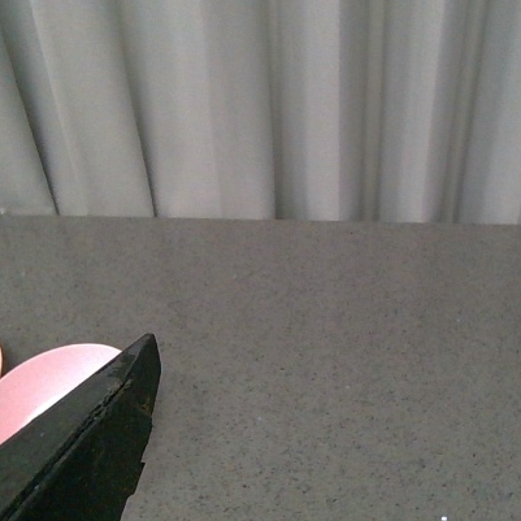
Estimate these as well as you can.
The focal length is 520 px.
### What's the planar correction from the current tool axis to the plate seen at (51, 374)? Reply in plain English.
Approximately 240 mm left and 260 mm down.

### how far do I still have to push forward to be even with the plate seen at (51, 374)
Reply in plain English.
Looks like 246 mm.

